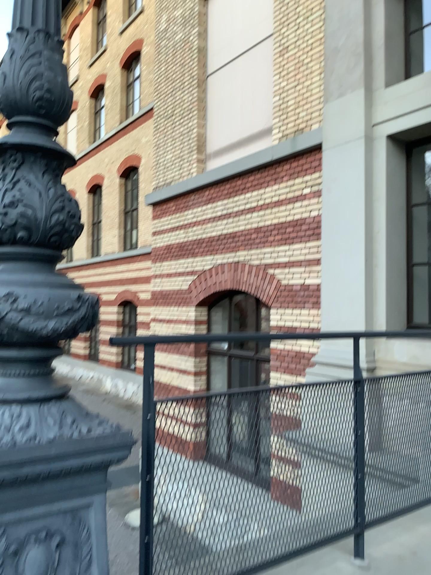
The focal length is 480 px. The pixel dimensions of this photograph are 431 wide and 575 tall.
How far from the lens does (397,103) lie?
179 inches

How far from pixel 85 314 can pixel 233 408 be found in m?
0.72

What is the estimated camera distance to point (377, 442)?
2312 millimetres

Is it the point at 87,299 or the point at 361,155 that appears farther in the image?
the point at 361,155

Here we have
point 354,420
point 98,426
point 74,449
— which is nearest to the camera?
point 74,449

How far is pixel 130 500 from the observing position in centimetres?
159

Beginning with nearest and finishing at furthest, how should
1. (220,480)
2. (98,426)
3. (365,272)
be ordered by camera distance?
(98,426), (220,480), (365,272)

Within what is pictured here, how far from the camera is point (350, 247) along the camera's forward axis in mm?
4699

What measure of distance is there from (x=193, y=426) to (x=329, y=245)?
3542 mm

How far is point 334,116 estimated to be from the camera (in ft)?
16.0

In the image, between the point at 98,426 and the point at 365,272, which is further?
the point at 365,272

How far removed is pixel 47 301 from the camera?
3.99ft

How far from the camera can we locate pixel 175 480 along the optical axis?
1.62 meters

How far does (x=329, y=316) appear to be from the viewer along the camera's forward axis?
4812 millimetres

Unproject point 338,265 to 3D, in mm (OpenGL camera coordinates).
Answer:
(1245, 162, -4777)

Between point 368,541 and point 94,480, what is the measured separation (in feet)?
5.46

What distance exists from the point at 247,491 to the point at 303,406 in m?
0.41

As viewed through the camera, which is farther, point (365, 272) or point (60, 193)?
point (365, 272)

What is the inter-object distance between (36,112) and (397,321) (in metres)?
4.20

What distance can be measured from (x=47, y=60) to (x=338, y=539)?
86.9 inches

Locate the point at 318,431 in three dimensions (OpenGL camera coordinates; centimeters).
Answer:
(45, -64, -204)

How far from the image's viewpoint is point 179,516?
5.30ft

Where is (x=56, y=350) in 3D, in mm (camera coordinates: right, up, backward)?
(-435, -190, -1309)
